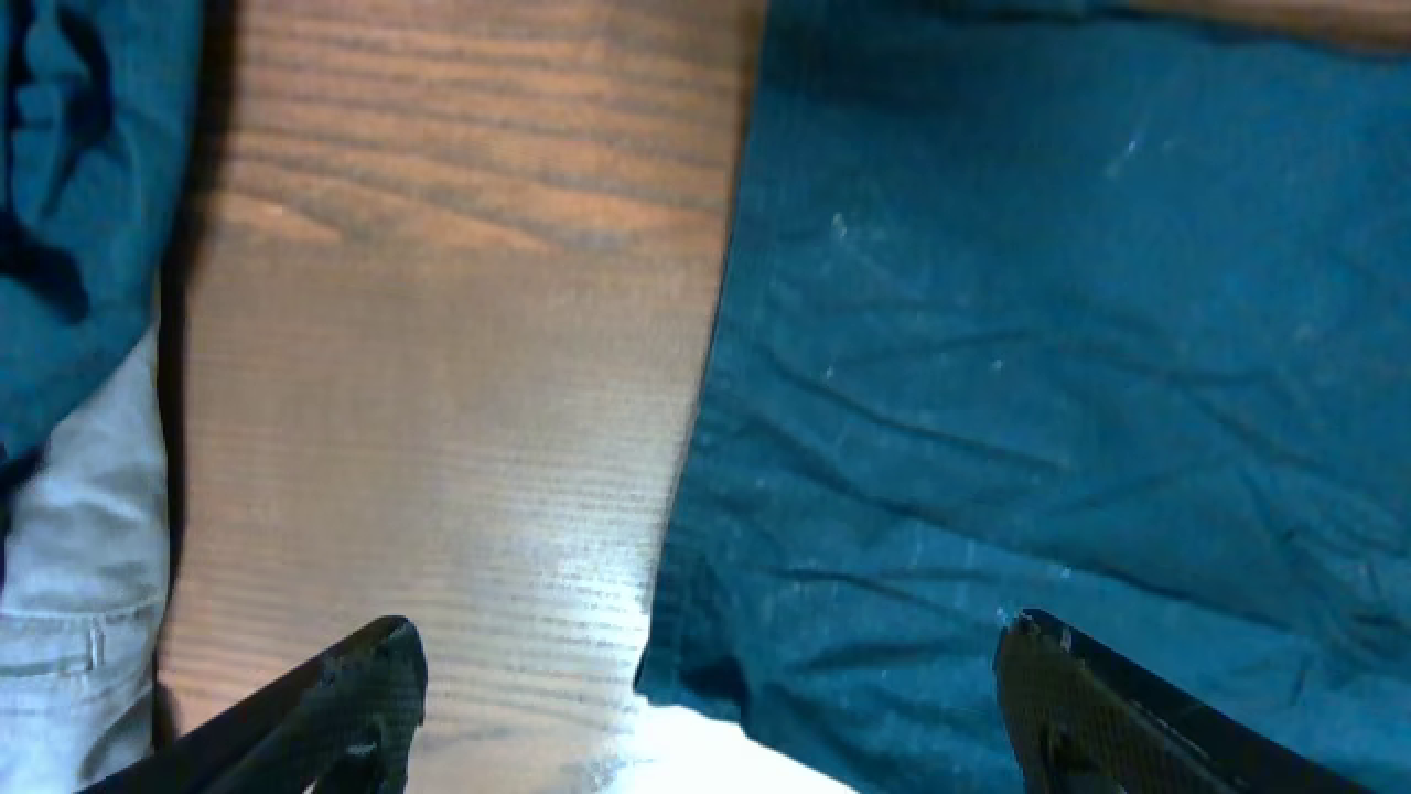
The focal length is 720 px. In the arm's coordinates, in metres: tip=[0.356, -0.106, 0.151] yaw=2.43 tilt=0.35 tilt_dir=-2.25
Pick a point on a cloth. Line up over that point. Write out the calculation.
Cloth: at (84, 539)
Spot straight below the gripper: (716, 444)
Gap right in the image: about -0.211 m
Gap up in the image: about -0.030 m
Image right, in the arm's axes = (cos(yaw), sin(yaw)) = (cos(2.43), sin(2.43)) = (-0.757, 0.653)
Image up, in the arm's axes = (-sin(yaw), cos(yaw)) = (-0.653, -0.757)
Move = gap right * image right + gap up * image up = -0.211 * (-0.757, 0.653) + (-0.030) * (-0.653, -0.757) = (0.179, -0.115) m
Goal = tip + move = (0.356, -0.106) + (0.179, -0.115) = (0.535, -0.221) m
Distance to move = sqrt(0.179^2 + (-0.115)^2) = 0.213 m
Lined up to begin with (within 0.02 m)? 0.213 >= 0.02, so no
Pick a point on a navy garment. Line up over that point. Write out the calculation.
Navy garment: at (1054, 389)
Spot straight below the gripper: (716, 444)
Gap right in the image: about 0.118 m
Gap up in the image: about 0.021 m
Image right, in the arm's axes = (cos(yaw), sin(yaw)) = (cos(2.43), sin(2.43)) = (-0.757, 0.653)
Image up, in the arm's axes = (-sin(yaw), cos(yaw)) = (-0.653, -0.757)
Move = gap right * image right + gap up * image up = 0.118 * (-0.757, 0.653) + 0.021 * (-0.653, -0.757) = (-0.103, 0.061) m
Goal = tip + move = (0.356, -0.106) + (-0.103, 0.061) = (0.253, -0.045) m
Distance to move = sqrt((-0.103)^2 + 0.061^2) = 0.120 m
Lined up to begin with (within 0.02 m)? 0.120 >= 0.02, so no
